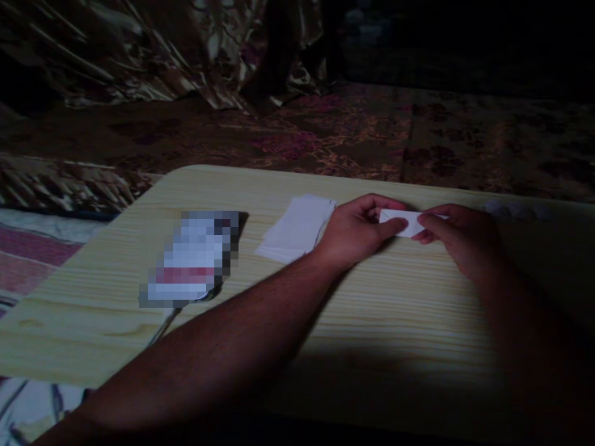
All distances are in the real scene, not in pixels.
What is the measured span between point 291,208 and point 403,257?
19.4cm

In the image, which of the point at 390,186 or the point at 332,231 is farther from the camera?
the point at 390,186

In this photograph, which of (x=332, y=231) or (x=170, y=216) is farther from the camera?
(x=170, y=216)

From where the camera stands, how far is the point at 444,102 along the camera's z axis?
96.8 centimetres

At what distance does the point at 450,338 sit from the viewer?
24.2 cm

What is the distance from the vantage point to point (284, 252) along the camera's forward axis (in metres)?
0.355

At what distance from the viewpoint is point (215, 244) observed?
0.376 m

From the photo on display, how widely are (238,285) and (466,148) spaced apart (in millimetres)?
865

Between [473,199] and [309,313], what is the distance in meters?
0.338

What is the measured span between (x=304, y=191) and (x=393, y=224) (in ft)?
0.627

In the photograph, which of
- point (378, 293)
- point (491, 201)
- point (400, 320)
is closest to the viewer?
point (400, 320)

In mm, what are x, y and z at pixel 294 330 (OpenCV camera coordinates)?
(0, 137, 261)

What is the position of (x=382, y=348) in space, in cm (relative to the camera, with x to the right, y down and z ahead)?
(8.6, 16.9, 25.3)

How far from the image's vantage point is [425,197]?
0.385 metres

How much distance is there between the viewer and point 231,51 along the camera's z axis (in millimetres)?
909

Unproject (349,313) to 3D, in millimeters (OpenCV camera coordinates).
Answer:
(58, 134, 286)

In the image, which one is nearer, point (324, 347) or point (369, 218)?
point (324, 347)

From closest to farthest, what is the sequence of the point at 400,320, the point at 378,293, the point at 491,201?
the point at 400,320
the point at 378,293
the point at 491,201

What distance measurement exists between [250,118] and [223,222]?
79.9cm

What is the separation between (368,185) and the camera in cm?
43.2

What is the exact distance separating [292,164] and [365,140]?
0.283 meters

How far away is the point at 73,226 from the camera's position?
3.021ft

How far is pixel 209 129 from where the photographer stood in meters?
0.961
